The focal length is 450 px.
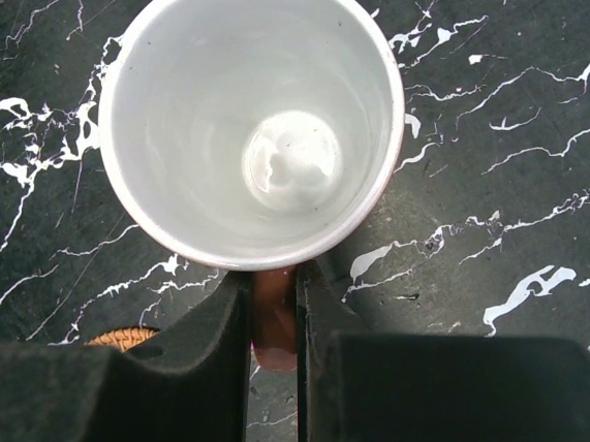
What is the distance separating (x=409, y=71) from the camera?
238 millimetres

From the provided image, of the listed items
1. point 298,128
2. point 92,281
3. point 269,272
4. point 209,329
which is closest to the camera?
point 209,329

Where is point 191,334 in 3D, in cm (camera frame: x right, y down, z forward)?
(-1.9, 2.1, 8.4)

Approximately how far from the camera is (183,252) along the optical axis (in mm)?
115

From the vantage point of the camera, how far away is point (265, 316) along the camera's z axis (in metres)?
0.13

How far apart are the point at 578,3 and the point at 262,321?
234 millimetres

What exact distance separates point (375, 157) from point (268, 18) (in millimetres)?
51

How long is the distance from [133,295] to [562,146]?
246mm

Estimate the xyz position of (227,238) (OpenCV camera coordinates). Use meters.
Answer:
(-0.020, 0.005, 0.131)

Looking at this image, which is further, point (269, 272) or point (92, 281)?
point (92, 281)

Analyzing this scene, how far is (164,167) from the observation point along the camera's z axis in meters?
0.13

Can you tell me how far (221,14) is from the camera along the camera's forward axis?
0.411ft

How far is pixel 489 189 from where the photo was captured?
0.23 m

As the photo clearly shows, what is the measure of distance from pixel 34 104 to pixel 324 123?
201mm

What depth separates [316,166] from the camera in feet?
0.51

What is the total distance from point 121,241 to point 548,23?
0.26 meters

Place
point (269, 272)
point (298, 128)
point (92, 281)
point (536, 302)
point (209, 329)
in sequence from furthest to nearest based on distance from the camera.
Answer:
point (92, 281) > point (536, 302) > point (298, 128) > point (269, 272) > point (209, 329)

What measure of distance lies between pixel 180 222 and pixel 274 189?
0.141ft

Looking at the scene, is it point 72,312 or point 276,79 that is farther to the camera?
point 72,312

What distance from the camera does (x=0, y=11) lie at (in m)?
0.27

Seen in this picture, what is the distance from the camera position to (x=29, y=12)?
265 mm

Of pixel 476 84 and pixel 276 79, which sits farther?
pixel 476 84

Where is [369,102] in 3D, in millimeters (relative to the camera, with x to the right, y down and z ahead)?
(21, -34, 126)
